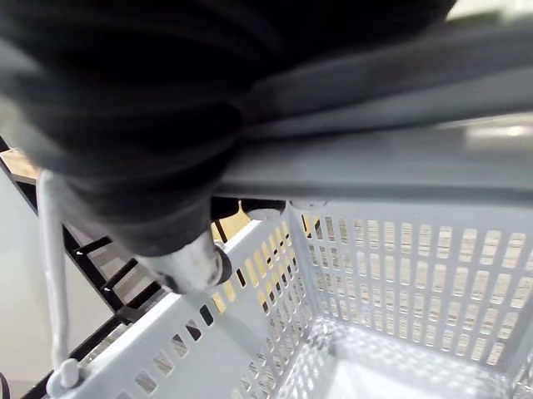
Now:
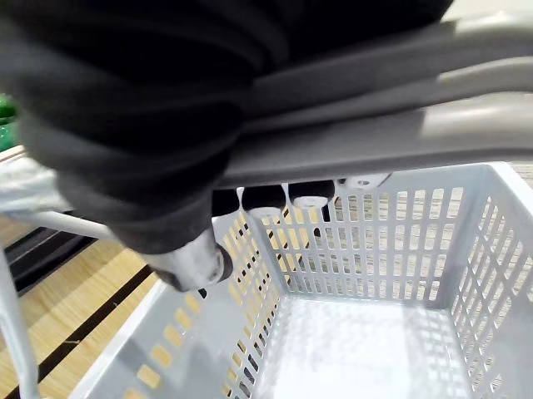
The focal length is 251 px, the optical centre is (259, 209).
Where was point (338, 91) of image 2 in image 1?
on the gripper
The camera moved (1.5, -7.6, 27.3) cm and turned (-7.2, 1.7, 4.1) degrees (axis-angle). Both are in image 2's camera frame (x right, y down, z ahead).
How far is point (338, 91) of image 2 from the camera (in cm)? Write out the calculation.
Match in image 1: it moves with the camera, so can't triangulate
Depth by eye ≈ 5.6 cm
